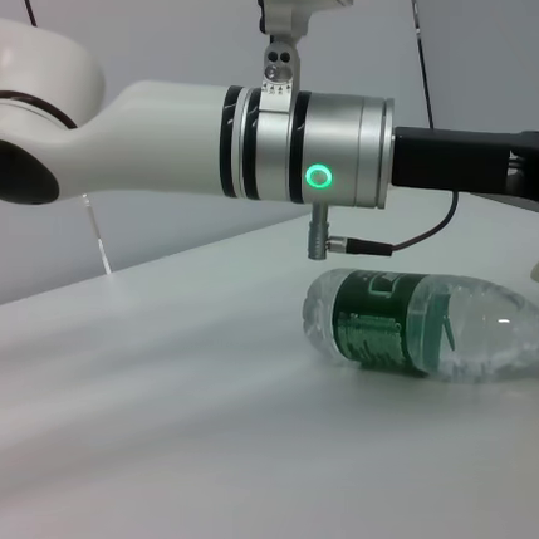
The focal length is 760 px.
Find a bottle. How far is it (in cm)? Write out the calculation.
Pixel: (450, 328)
Edges: (442, 379), (450, 276)
Apparent size = sqrt((450 - 442)**2 + (379 - 276)**2) = 103 px
Actual size ~ 6.1 cm
Depth = focal length * actual size / apparent size = 760 * 6.1 / 103 = 45.0 cm
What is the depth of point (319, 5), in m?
0.347
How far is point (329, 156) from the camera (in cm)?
36.1
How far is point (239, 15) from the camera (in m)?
0.804
